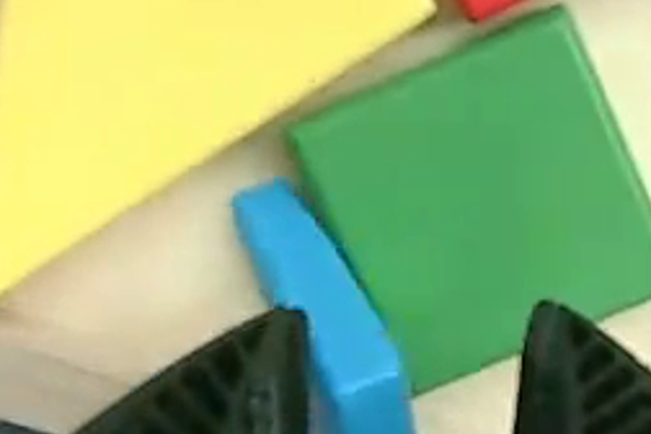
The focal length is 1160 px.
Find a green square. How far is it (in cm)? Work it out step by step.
Position in the image: (474, 187)
Edge pixels: (350, 261), (624, 142)
Span in the image = √((624 - 350)² + (261 - 142)²) = 299 px
Physical span ≈ 3.4 cm
Depth = focal length × physical span / span in the image = 1160 × 3.4 / 299 = 13.2 cm
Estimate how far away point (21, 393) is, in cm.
13.9
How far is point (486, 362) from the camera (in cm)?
13.5
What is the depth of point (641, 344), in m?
0.14
